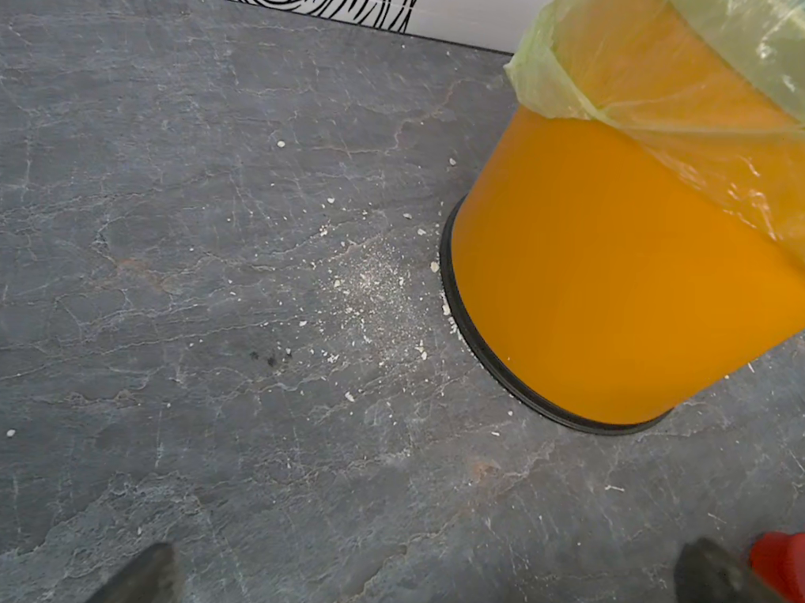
how far till the fingertips are even with the red cap about 16.4 cm
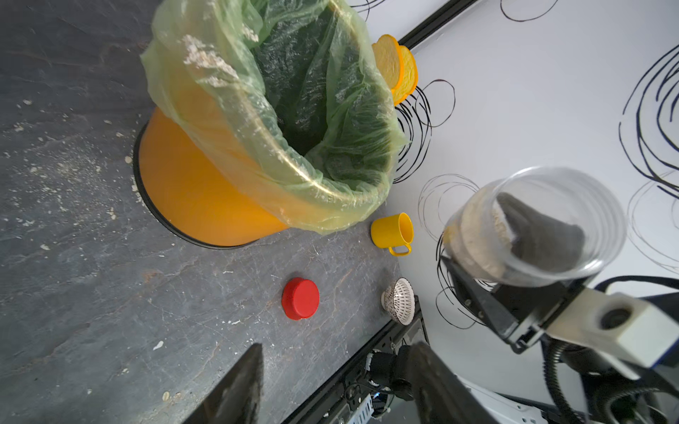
how far till the fingertips are even with the red cap about 26.4 cm
